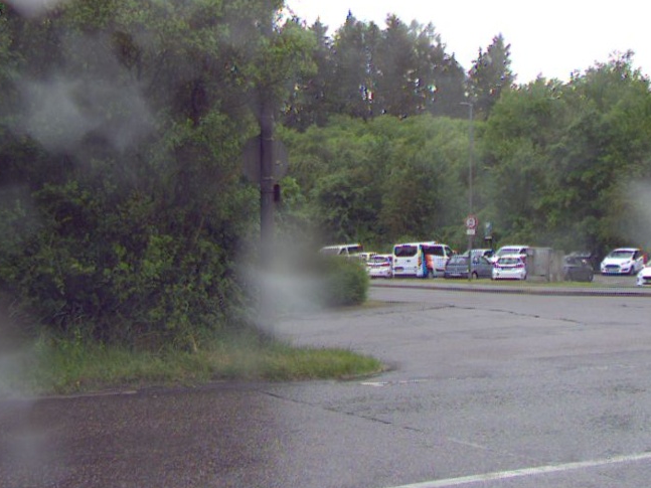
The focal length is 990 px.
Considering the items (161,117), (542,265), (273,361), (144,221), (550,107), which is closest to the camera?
(273,361)

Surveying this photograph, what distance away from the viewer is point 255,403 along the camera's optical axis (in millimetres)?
10909

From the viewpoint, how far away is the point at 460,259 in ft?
174

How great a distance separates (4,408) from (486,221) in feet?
206

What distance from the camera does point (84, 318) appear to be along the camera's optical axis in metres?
11.0

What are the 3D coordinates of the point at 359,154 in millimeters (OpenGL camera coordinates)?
(2400, 6671, -78138)

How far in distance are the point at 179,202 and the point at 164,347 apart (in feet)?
5.91

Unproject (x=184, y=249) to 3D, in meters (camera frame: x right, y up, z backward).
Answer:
(-1.68, -0.06, -11.52)

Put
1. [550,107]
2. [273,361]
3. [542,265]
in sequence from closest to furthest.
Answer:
[273,361], [542,265], [550,107]

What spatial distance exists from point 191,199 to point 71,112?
174 centimetres

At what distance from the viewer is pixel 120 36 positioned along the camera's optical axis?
10.2 metres

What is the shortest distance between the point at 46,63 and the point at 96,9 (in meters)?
1.94

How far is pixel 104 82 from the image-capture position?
11.2 metres

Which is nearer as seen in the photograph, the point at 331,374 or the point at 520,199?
the point at 331,374

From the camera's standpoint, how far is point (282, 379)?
1052 cm

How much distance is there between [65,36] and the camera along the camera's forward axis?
1165 centimetres

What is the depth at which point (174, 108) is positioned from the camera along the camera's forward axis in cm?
1187

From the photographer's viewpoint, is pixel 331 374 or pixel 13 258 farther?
pixel 331 374

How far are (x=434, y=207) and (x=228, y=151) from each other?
2516 inches

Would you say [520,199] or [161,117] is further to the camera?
[520,199]

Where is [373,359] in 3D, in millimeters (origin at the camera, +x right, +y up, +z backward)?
(571, -1413, -12774)

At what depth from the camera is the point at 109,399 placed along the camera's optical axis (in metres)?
10.6

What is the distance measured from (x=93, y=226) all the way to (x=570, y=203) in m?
59.7
